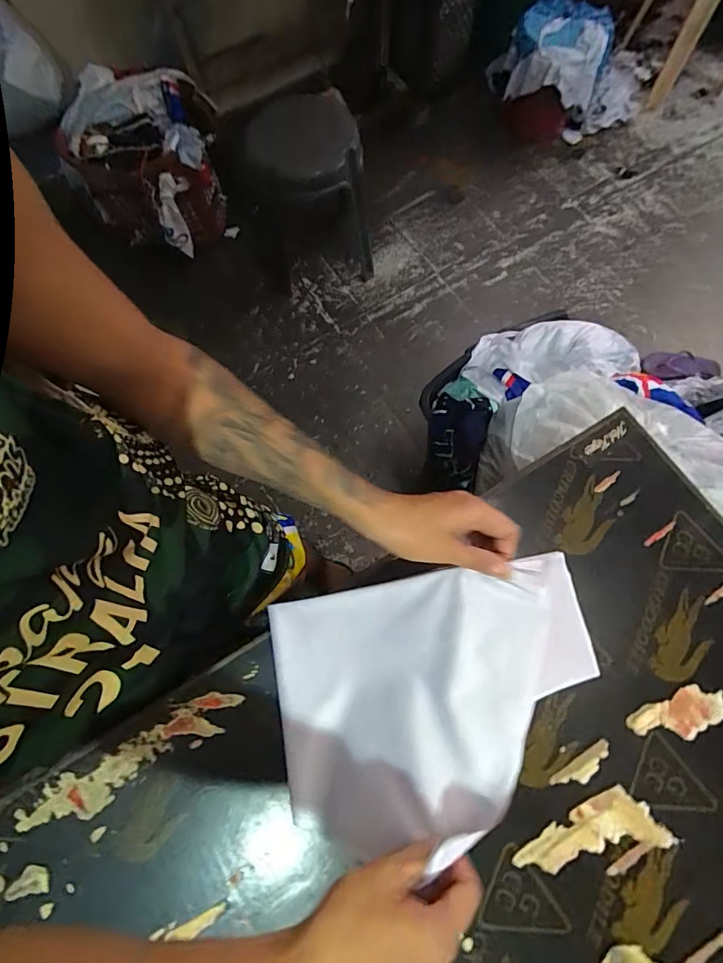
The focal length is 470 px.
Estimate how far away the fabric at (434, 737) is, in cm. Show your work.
Edges: (274, 667), (598, 667)
Actual size ~ 30.0 cm
Apparent size = 598 - 274 = 324 px
Depth = focal length * actual size / apparent size = 470 * 30.0 / 324 = 43.5 cm
